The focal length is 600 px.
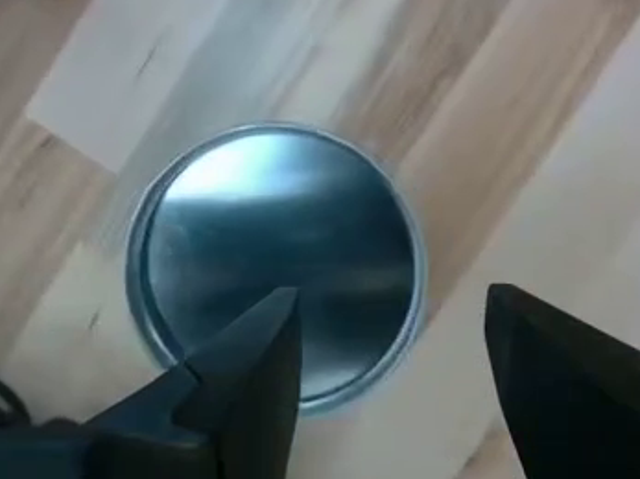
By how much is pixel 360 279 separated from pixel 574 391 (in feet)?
0.47

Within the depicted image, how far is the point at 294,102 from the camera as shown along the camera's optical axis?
0.23 metres

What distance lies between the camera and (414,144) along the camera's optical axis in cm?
22.6

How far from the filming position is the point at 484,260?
0.23 metres

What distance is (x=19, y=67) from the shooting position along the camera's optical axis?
0.23 meters

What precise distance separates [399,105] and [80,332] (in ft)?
0.51

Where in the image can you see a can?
(277, 268)

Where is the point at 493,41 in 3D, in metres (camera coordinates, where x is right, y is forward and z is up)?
(0.065, 0.219, 0.075)

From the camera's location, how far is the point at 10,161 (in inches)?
9.22

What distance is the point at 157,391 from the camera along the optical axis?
0.07 meters

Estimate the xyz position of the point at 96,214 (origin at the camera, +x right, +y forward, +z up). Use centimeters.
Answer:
(-8.7, 23.6, 1.0)

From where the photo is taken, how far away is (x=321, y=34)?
222 millimetres

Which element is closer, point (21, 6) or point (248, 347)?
point (248, 347)

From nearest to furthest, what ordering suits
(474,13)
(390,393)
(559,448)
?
(559,448), (474,13), (390,393)

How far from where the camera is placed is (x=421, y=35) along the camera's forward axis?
0.22 meters

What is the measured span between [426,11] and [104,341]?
0.18 metres

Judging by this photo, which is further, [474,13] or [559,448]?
[474,13]

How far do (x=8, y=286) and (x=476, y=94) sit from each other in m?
0.20
